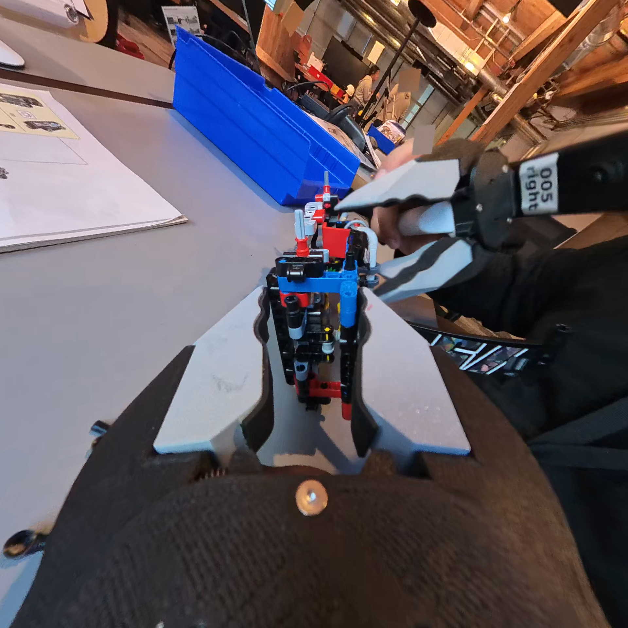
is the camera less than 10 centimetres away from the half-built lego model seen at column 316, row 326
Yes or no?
No

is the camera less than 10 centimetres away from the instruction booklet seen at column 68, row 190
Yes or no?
No

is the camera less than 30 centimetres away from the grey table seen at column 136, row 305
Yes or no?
Yes

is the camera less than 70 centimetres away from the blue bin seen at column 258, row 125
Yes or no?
Yes

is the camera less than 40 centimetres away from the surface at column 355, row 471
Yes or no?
Yes

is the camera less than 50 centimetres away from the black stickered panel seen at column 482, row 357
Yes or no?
Yes

